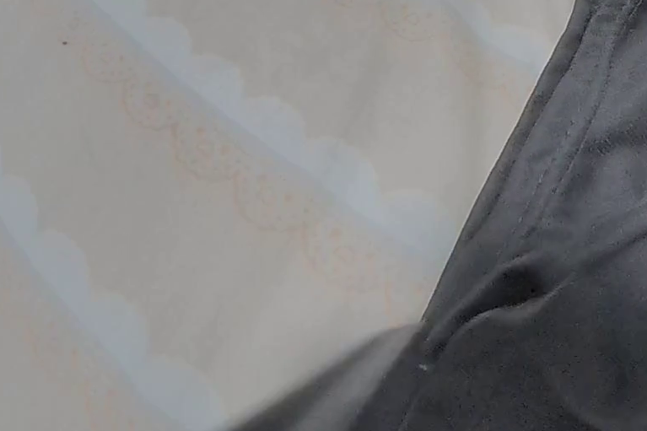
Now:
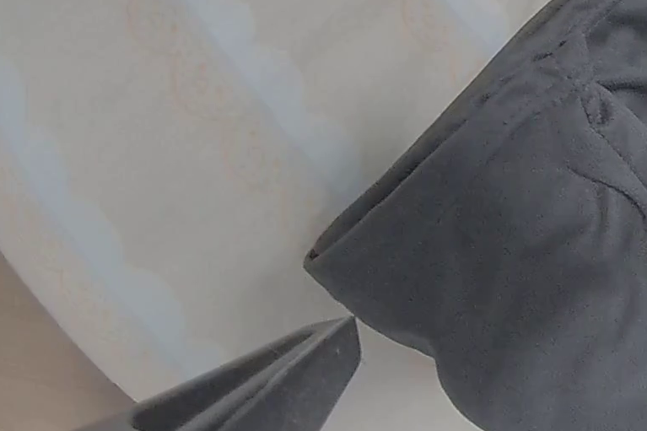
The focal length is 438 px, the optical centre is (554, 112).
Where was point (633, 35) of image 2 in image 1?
[630, 155]
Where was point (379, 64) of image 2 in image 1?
[297, 336]
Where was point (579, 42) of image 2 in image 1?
[553, 207]
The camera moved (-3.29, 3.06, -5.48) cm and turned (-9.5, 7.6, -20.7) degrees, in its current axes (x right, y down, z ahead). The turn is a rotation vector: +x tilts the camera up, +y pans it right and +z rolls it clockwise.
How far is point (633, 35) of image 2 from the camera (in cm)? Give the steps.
Same point in image 1: (630, 155)
Lens distortion: small
With the camera's turn undone = (630, 155) rotated by (9.5, -7.6, 20.7) degrees = (565, 97)
Parallax in x = 565 - 633 = -68 px
Pixels from centre = 565 - 554 = 11 px
Depth = (focal length * move right - pixels from centre * move ahead) / parallax = (438 * (-3.29) - 11 * (-5.48)) / (-68) = (-1441.02 - (-60.28)) / (-68) = -1380.74 / (-68) = 20.3 cm
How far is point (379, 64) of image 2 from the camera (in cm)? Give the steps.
Same point in image 1: (297, 336)
Lens distortion: too large to triangulate
Estimated depth ≈ 14.9 cm
